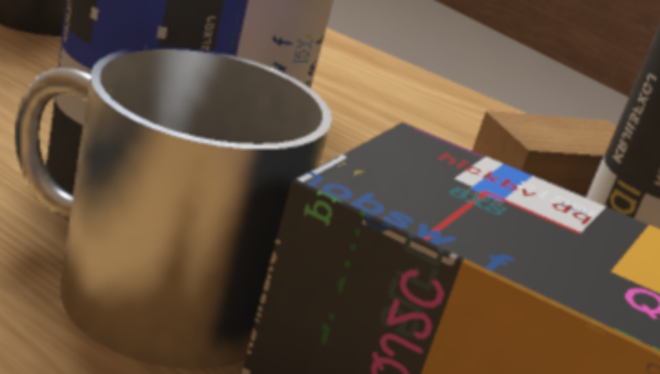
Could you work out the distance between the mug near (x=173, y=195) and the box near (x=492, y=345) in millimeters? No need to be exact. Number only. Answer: 109
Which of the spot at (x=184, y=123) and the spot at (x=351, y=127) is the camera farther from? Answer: spot at (x=351, y=127)
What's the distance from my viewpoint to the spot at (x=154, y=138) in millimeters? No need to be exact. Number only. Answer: 326
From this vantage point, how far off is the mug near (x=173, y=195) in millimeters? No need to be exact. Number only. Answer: 333
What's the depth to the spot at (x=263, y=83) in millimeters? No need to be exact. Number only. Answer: 399
